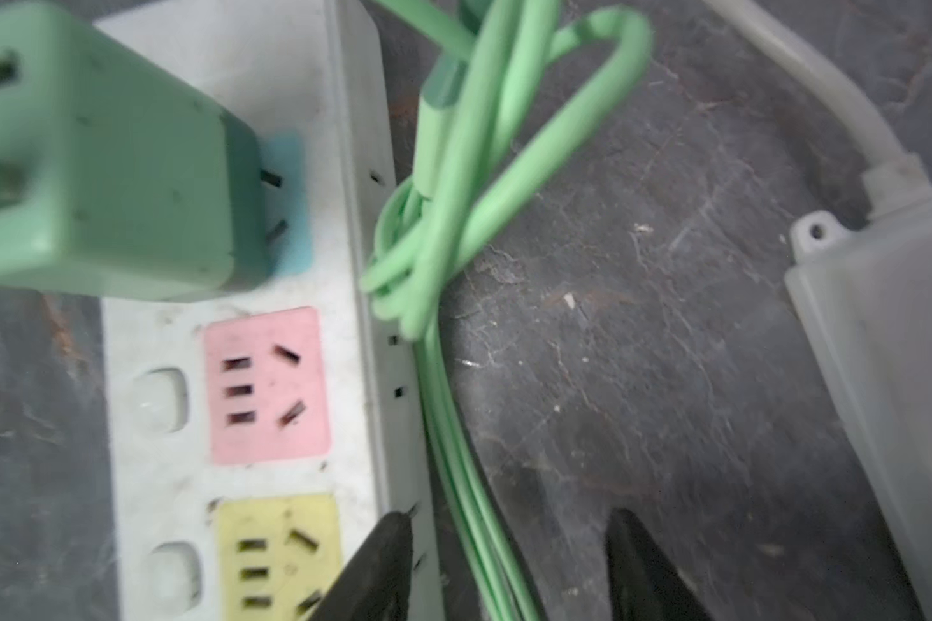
Q: Quick sanity check: is the white power strip seen at [271, 37] closer than 10 centimeters to the end effector tips? (Y/N)
A: N
Q: What's the left-right separation from the fingertips to the green charger plug? A rough figure will do.
A: Should be 7 centimeters to the left.
Q: In its own camera frame, must the tool tip rise or drop to point straight at the green charger plug?
A: I'd say up.
